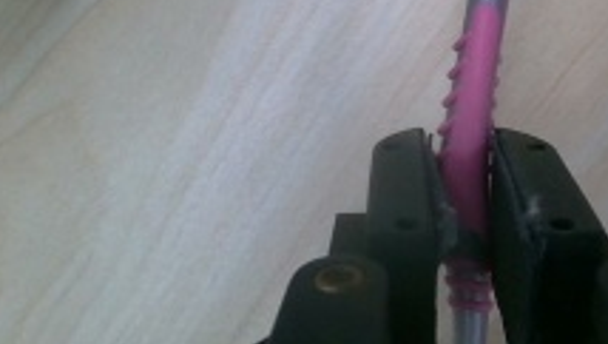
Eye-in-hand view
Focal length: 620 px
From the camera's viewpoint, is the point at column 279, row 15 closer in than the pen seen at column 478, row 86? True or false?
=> False.
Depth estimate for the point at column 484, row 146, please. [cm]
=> The depth at the point at column 484, row 146 is 10.2 centimetres.
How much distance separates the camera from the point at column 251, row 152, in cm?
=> The point at column 251, row 152 has a depth from the camera of 14.5 centimetres.
